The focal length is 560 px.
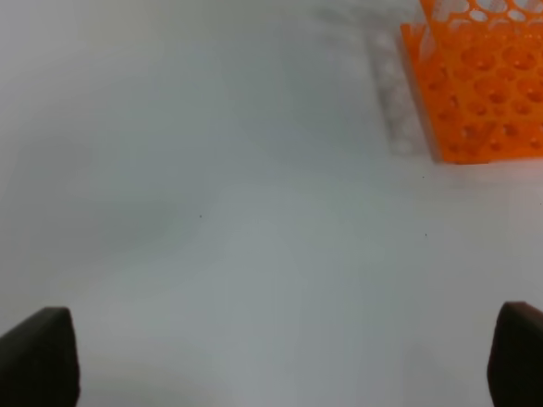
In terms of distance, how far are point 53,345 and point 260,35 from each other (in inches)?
19.35

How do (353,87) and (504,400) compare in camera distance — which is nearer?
(504,400)

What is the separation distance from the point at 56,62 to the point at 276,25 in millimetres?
211

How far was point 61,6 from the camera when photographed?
0.56 meters

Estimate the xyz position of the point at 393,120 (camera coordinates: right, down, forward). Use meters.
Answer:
(0.109, -0.074, 0.503)

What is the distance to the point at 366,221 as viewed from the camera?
44.0 cm

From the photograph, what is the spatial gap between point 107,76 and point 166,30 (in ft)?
0.26

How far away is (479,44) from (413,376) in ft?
1.05

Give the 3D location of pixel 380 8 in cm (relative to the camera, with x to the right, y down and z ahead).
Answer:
(11.4, -20.3, 59.0)

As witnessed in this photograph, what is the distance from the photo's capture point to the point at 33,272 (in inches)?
15.57

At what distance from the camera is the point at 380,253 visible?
42.5cm

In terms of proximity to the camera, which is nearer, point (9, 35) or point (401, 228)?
point (401, 228)

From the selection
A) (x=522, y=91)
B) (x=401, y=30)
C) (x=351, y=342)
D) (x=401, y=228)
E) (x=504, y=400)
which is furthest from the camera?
(x=401, y=30)

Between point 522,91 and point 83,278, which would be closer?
point 83,278

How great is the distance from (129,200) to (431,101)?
0.28 m

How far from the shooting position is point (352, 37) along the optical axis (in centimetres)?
56.1

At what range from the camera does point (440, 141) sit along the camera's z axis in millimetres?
483

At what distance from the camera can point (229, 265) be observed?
0.41m

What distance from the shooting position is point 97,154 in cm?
45.7

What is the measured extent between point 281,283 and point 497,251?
17.0cm

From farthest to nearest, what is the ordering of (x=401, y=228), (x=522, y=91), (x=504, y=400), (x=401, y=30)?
(x=401, y=30), (x=522, y=91), (x=401, y=228), (x=504, y=400)

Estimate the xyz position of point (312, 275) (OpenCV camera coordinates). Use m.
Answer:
(0.030, 0.053, 0.410)

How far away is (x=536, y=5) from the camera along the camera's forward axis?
53.4 centimetres
